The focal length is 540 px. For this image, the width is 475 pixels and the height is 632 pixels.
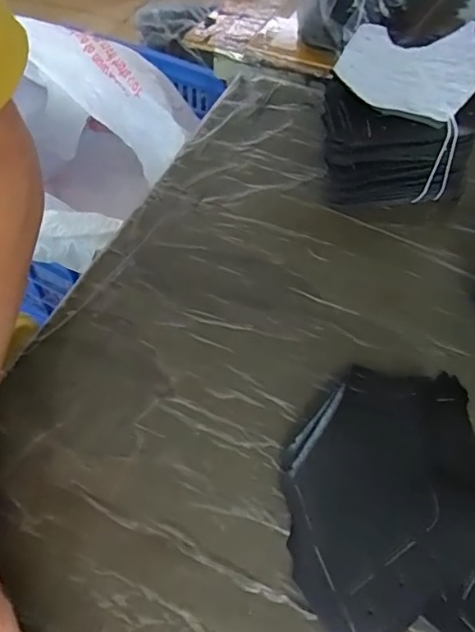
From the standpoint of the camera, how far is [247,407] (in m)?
0.346

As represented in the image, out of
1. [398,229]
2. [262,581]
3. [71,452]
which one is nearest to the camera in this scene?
[262,581]

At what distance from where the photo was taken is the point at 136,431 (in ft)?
1.097

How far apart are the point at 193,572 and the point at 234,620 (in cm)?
3.1

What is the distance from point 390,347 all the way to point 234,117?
0.864 ft

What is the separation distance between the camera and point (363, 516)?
30.1 centimetres

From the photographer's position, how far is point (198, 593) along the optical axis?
291 millimetres

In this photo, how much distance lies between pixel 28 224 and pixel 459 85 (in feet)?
1.015

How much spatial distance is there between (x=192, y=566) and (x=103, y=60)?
71.8cm

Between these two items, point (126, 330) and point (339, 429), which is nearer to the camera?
point (339, 429)

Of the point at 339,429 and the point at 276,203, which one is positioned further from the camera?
the point at 276,203

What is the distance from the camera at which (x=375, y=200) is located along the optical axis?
427 mm

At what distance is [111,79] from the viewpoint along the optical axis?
0.780 m

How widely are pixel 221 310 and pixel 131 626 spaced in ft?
0.635

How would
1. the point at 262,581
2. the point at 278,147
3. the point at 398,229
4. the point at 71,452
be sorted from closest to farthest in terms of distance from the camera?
the point at 262,581 < the point at 71,452 < the point at 398,229 < the point at 278,147

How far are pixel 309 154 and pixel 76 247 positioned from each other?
32.2 centimetres

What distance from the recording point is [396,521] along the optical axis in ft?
0.983

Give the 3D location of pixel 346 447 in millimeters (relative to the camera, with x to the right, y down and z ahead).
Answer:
(63, 75, 318)

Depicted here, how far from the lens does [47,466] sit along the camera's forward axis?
0.320m

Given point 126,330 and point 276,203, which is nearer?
point 126,330

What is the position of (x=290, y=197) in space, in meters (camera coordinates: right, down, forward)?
(0.044, -0.099, 0.444)

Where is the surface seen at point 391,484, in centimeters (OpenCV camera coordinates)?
(8.6, 9.3, 30.8)

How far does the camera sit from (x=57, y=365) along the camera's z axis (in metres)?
0.355
